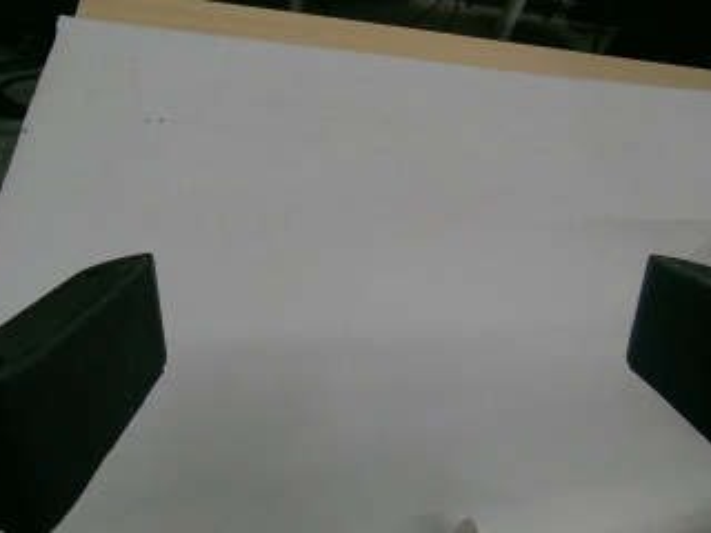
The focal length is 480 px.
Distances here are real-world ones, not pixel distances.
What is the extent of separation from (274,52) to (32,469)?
0.342m

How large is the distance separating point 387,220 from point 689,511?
0.188m

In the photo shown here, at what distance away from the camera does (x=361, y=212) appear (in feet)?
0.870

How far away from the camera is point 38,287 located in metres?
0.197

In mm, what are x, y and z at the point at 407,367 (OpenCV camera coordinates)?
(23, 44, 210)

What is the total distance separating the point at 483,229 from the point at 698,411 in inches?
7.92

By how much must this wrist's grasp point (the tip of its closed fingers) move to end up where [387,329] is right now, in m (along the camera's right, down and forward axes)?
(0.003, 0.027, 0.108)

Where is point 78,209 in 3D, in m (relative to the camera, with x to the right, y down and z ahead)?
(-0.129, -0.026, 0.226)

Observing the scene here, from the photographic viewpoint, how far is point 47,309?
70 mm

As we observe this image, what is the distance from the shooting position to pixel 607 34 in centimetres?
221.4

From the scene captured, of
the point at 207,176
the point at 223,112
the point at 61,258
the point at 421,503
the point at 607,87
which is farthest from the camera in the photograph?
the point at 607,87

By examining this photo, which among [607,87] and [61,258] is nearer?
[61,258]

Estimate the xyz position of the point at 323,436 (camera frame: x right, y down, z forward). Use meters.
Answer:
(-0.012, 0.065, 0.183)

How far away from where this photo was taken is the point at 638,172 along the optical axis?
13.88 inches

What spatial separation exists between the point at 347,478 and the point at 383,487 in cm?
1.4

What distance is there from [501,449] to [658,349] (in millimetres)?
120

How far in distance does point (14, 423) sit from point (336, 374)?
15.0cm

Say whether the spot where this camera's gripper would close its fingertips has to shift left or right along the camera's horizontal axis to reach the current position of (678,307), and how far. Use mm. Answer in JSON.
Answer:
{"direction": "right", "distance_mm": 46}

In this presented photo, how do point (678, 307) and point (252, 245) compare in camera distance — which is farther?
point (252, 245)

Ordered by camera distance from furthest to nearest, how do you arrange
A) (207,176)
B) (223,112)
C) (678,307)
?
(223,112), (207,176), (678,307)

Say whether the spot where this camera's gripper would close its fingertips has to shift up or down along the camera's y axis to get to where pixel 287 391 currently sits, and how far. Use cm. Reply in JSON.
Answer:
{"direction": "down", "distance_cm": 4.8}

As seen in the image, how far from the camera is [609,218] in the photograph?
309 mm

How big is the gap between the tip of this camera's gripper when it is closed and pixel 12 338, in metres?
0.075

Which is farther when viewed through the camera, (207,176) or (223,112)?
(223,112)

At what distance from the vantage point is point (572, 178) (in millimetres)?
329

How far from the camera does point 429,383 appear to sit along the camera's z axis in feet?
0.680

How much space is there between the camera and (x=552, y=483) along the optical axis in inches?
7.48
